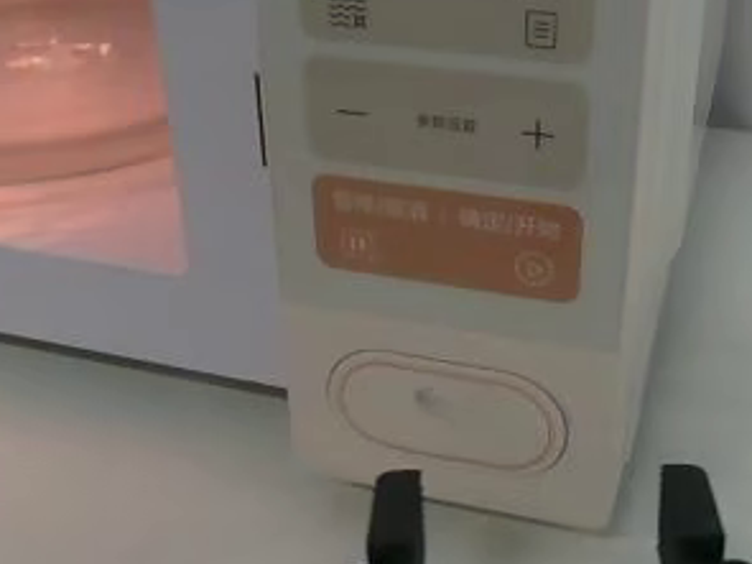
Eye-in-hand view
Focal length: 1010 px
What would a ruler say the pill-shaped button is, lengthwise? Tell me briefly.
Maybe 5.8 cm.
